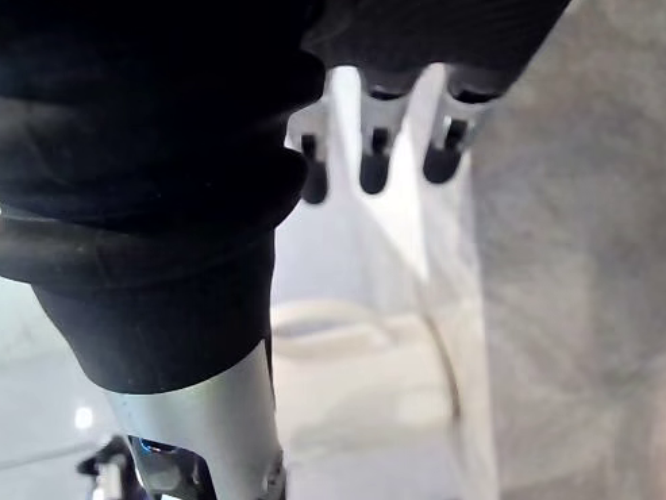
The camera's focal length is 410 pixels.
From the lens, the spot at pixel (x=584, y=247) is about 7.3in away.
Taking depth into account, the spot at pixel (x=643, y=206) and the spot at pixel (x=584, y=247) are 1.2in apart.
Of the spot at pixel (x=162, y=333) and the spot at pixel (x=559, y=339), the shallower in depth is the spot at pixel (x=162, y=333).
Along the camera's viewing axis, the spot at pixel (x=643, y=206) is 7.1in out.
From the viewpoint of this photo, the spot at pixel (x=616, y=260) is 7.5in away.
